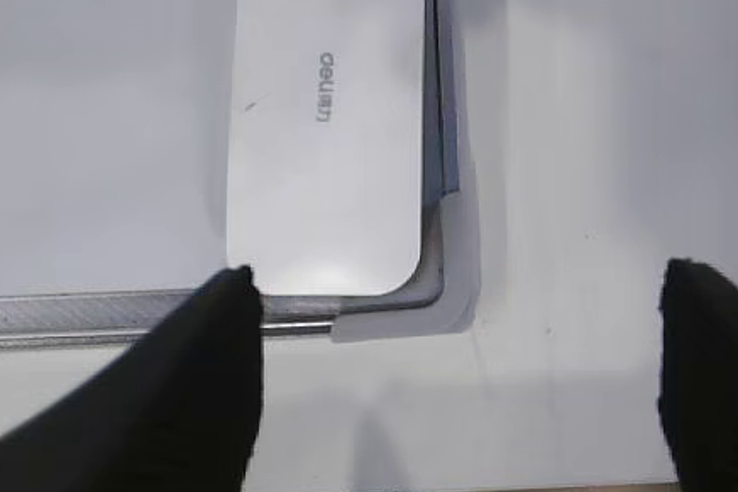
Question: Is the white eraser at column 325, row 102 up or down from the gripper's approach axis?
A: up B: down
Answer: B

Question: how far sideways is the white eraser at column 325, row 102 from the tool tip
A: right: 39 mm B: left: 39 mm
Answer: B

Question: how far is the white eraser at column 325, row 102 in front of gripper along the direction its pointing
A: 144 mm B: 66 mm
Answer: A

